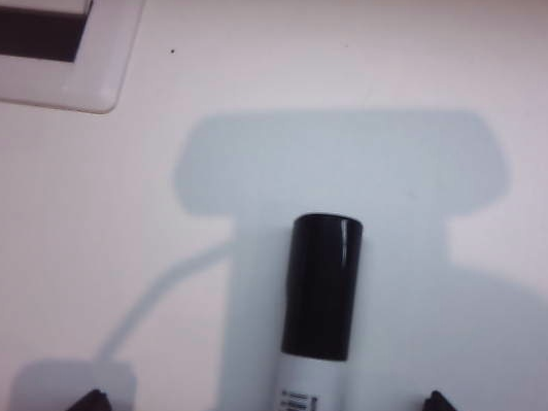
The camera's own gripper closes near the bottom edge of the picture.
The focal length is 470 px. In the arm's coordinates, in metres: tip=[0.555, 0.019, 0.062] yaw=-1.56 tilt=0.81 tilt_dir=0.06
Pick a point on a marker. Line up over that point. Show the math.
Marker: pixel (326, 241)
Going straight down, the gripper lands at: (270, 408)
Offset right in the image ≈ 0.011 m
Offset up in the image ≈ 0.035 m
Image right, in the arm's axes = (cos(yaw), sin(yaw)) = (cos(-1.56), sin(-1.56)) = (0.011, -1.000)
Image up, in the arm's axes = (-sin(yaw), cos(yaw)) = (1.000, 0.011)
Move = offset right * image right + offset up * image up = 0.011 * (0.011, -1.000) + 0.035 * (1.000, 0.011) = (0.035, -0.011) m
Goal = tip + move = (0.555, 0.019) + (0.035, -0.011) = (0.590, 0.008) m
Distance to move = sqrt(0.035^2 + (-0.011)^2) = 0.037 m
Lined up before moving (within 0.02 m)? 0.037 >= 0.02, so no
